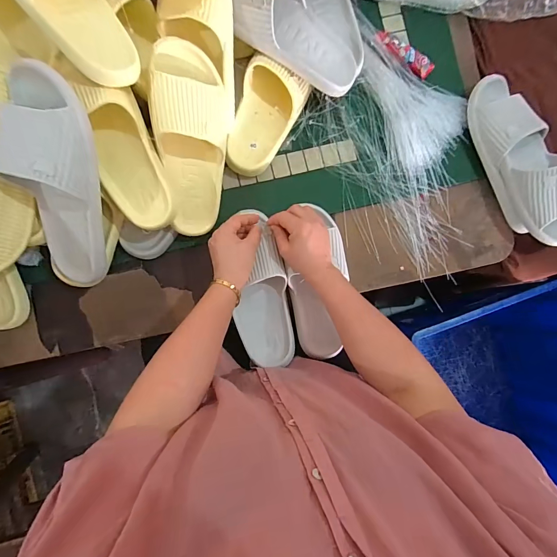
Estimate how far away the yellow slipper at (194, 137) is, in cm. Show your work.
Edge pixels: (189, 43), (189, 237)
Actual span parallel to the image plane ≈ 28.6 cm
Span in the image = 237 − 43 = 194 px
Focal length ≈ 330 px
Depth = focal length × actual span ÷ span in the image = 330 × 28.6 ÷ 194 = 48.6 cm
